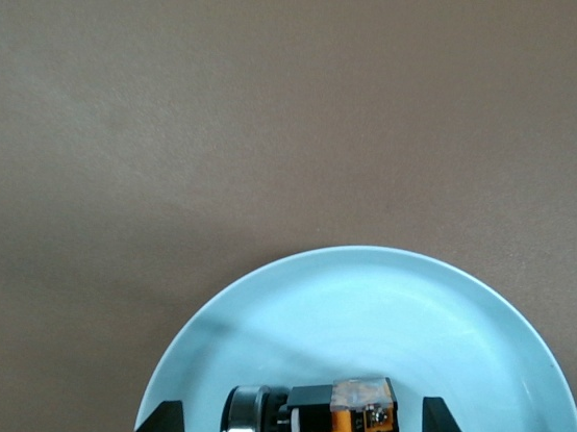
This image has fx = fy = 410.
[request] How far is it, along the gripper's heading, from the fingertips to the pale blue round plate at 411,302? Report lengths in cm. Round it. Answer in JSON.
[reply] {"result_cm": 2}
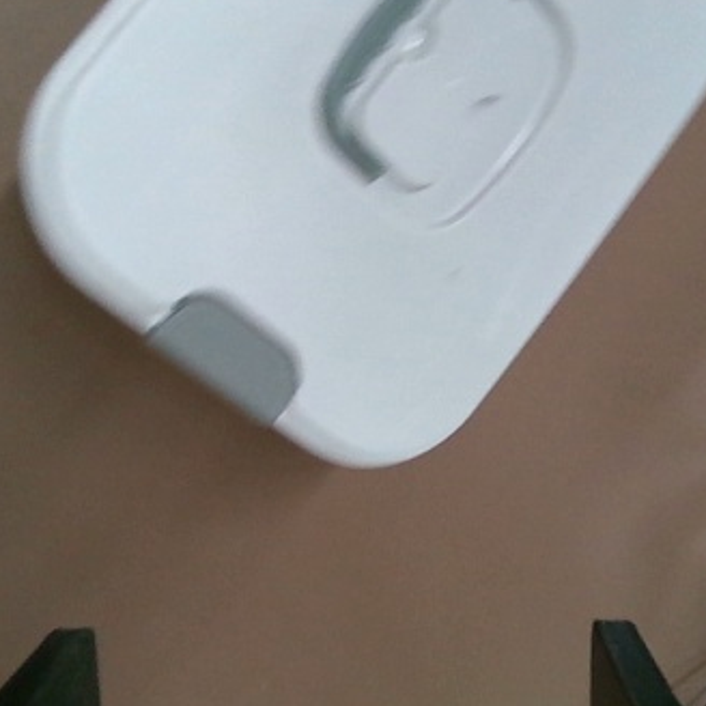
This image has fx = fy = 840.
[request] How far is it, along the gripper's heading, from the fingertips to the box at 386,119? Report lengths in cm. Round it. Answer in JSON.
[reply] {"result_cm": 20}
